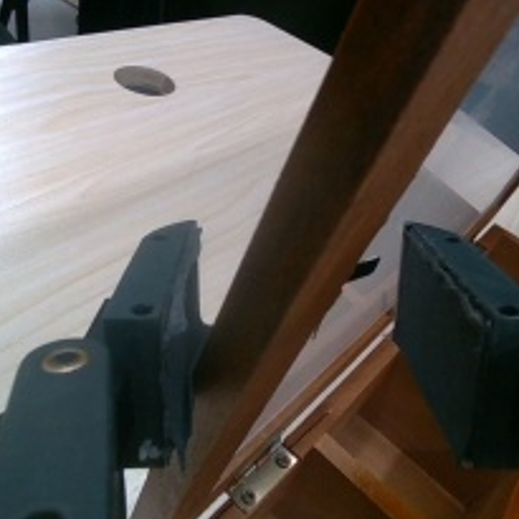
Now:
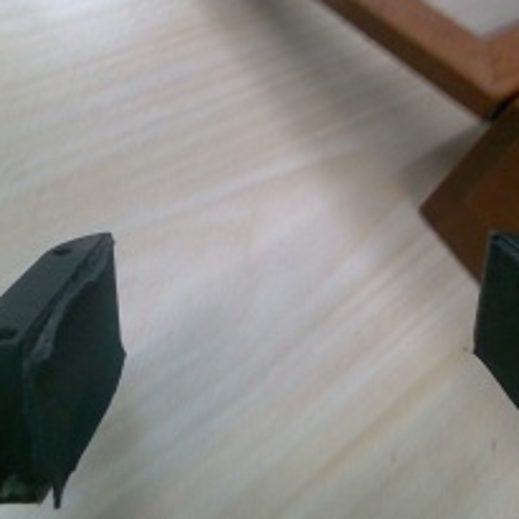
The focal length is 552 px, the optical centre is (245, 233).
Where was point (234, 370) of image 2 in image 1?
out of view
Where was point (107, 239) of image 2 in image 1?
on the gripper
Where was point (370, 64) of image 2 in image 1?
hidden
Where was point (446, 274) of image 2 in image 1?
out of view
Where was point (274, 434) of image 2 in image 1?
out of view
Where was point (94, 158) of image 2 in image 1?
out of view
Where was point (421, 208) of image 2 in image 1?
out of view
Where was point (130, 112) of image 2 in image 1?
out of view
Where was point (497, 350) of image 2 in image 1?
on the gripper
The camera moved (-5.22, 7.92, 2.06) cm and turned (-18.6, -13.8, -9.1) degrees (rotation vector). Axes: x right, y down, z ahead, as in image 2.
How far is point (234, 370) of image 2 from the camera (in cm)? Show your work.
In image 1: out of view, so can't triangulate
Depth ≈ 13.9 cm
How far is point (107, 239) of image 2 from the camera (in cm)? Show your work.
In image 1: it moves with the camera, so can't triangulate
Depth ≈ 9.4 cm
